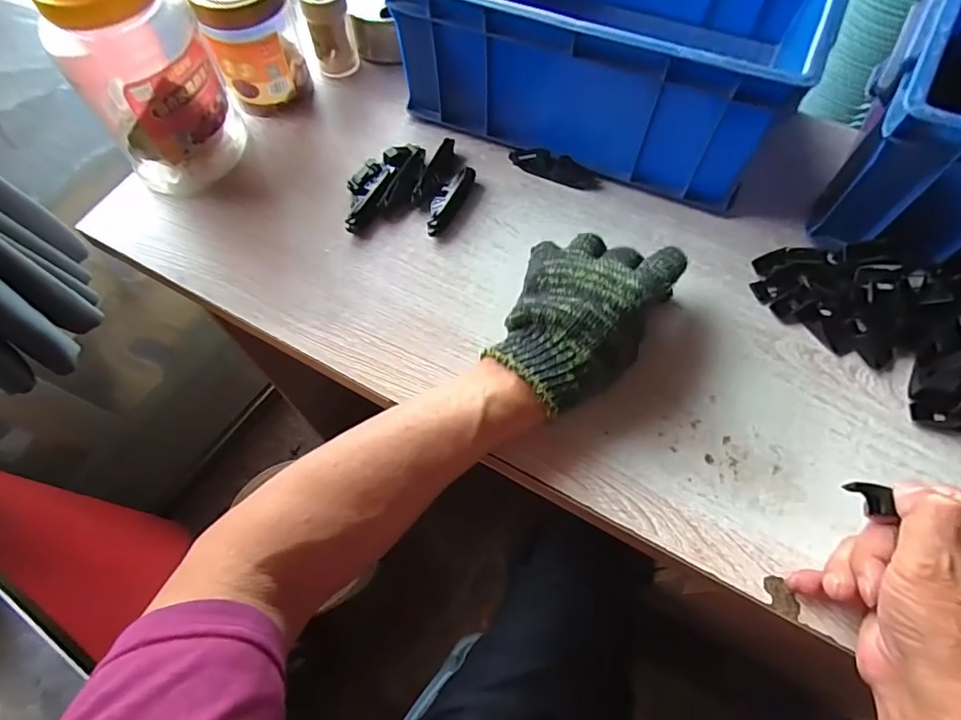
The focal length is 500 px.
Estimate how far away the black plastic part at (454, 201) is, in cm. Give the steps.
Edge pixels: (473, 168), (428, 235)
Physical span ≈ 7.4 cm
Span in the image = √((473 − 428)² + (235 − 168)²) = 81 px
Depth = focal length × physical span / span in the image = 500 × 7.4 / 81 = 45.7 cm
